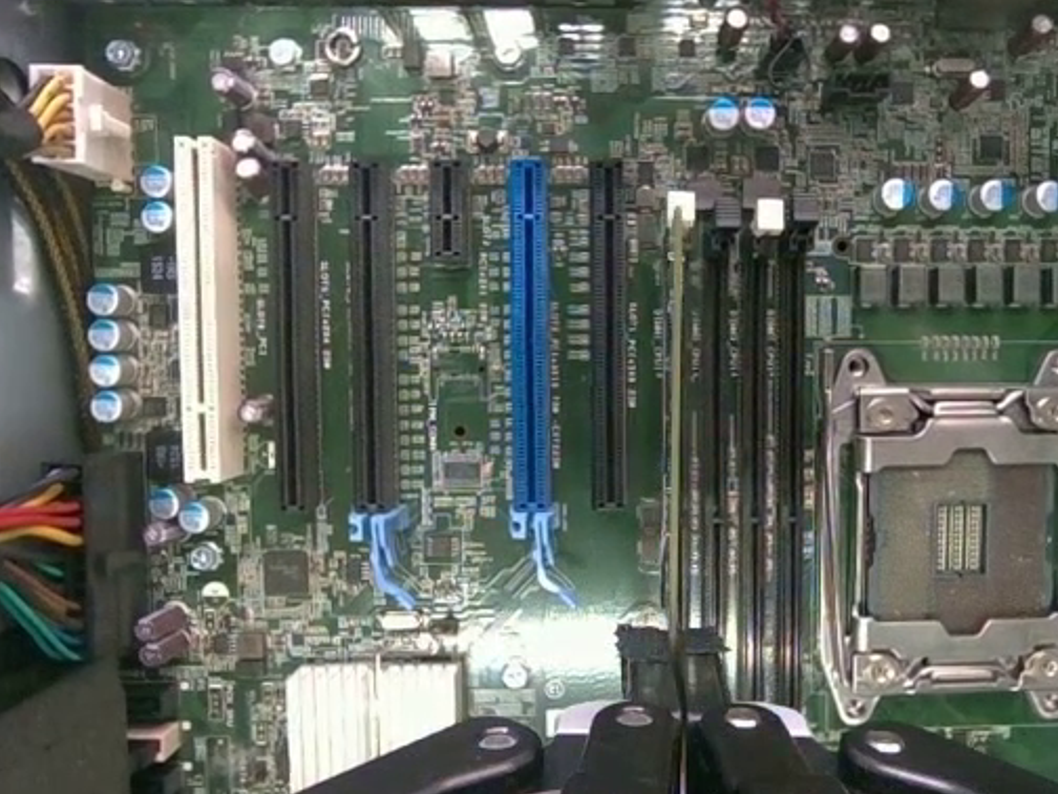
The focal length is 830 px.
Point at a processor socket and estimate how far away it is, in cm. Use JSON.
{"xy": [962, 553], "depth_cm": 22.7}
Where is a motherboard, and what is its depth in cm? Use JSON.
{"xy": [725, 314], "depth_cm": 22.3}
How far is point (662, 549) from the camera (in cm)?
22.6
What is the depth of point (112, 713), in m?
0.195
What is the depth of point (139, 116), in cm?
21.6
